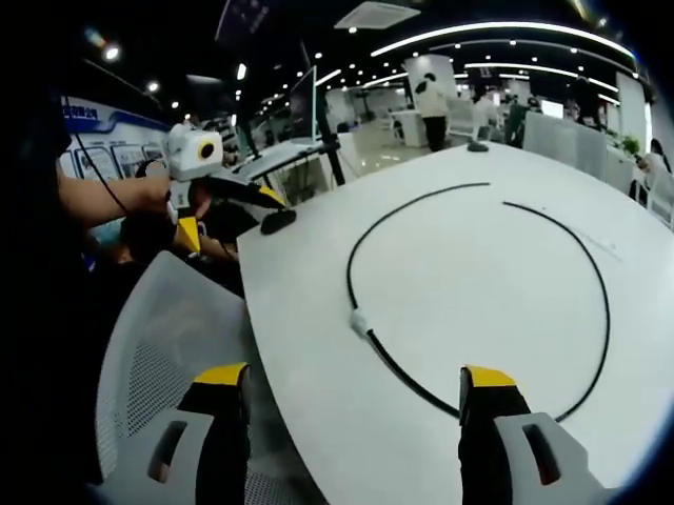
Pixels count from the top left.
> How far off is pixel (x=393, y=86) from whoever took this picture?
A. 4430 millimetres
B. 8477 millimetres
A.
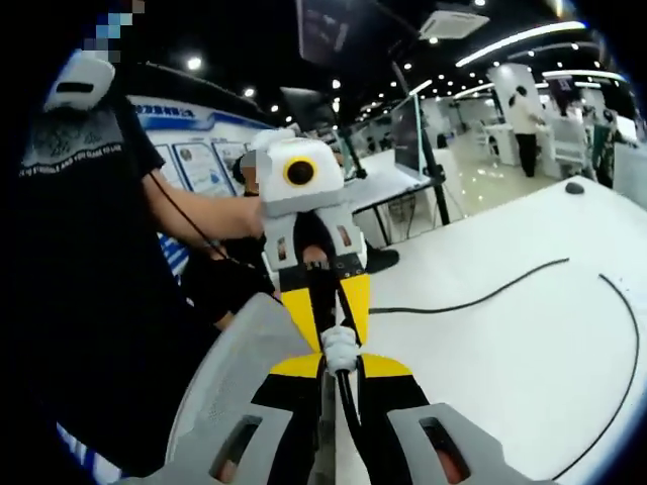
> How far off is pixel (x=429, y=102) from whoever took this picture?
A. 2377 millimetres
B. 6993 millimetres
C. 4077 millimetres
C.
